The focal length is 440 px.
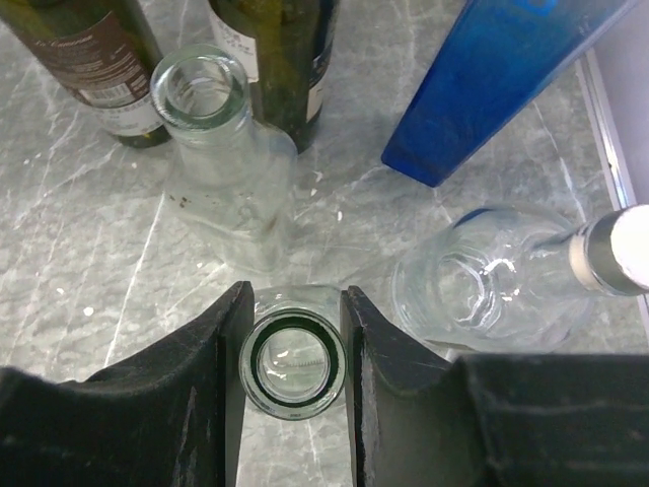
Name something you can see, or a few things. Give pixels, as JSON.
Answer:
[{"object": "clear wine bottle", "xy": [292, 367]}]

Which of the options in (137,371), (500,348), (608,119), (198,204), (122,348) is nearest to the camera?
(137,371)

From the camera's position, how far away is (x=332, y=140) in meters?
0.407

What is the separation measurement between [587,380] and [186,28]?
1.524 feet

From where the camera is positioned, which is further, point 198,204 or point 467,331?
point 467,331

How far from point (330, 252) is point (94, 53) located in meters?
0.228

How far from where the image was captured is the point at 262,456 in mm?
352

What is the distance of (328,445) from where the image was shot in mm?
358

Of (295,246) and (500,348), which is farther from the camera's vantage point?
(295,246)

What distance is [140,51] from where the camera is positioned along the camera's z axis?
0.280 meters

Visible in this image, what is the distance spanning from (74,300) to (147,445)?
356 mm

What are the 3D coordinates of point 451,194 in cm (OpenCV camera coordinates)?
(11.7, -4.5, 40.7)

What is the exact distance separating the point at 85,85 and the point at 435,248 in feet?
0.811

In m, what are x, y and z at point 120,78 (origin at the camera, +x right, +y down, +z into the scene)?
(-0.133, -0.107, 0.282)

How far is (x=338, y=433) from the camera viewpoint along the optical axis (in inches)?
14.19

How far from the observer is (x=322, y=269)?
385 millimetres

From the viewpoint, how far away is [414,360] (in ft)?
0.268

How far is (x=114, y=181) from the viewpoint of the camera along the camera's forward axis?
1.257 feet
